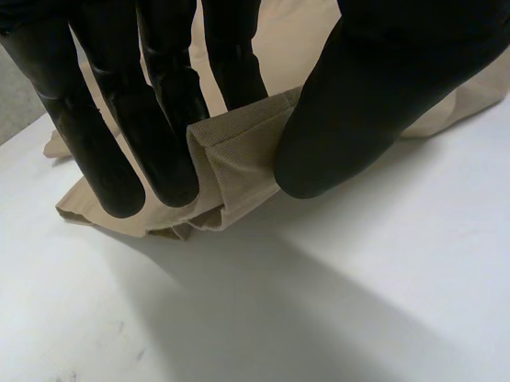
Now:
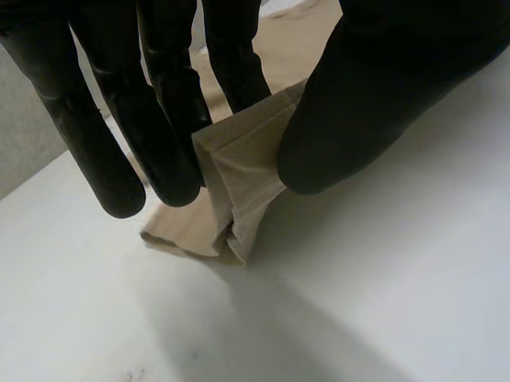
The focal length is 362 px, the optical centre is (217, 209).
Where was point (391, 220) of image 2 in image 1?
[385, 187]
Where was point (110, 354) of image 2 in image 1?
[39, 355]
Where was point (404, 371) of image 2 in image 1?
[408, 375]
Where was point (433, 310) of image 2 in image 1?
[443, 294]
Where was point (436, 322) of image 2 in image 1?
[447, 310]
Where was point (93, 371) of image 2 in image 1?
[16, 377]
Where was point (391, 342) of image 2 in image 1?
[390, 337]
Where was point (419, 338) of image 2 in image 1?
[426, 331]
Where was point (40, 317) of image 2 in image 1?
out of view
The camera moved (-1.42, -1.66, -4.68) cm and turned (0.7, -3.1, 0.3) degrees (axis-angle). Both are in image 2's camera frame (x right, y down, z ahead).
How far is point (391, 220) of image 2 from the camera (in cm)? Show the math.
Same point in image 1: (385, 187)
Lens distortion: small
Without the rotation = (385, 187) rotated by (-0.7, 3.1, -0.3) degrees = (409, 190)
Shift in y = 190 - 220 = -30 px
Pixels from centre = 190 - 209 = -19 px
Depth = (focal length · move down - pixels from centre · move ahead) / shift = (362 · (-1.66) - (-19) · (-4.68)) / (-30) = (-600.92 - 88.92) / (-30) = -689.84 / (-30) = 23.0 cm
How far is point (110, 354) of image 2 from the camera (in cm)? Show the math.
Same point in image 1: (39, 355)
Lens distortion: small
Without the rotation = (39, 355) rotated by (-0.7, 3.1, -0.3) degrees = (63, 357)
Shift in x = 63 - 110 = -47 px
Pixels from centre = 63 - 217 = -154 px
Depth = (focal length · move right - pixels from centre · move ahead) / shift = (362 · (-1.42) - (-154) · (-4.68)) / (-47) = (-514.04 - 720.72) / (-47) = -1234.76 / (-47) = 26.3 cm
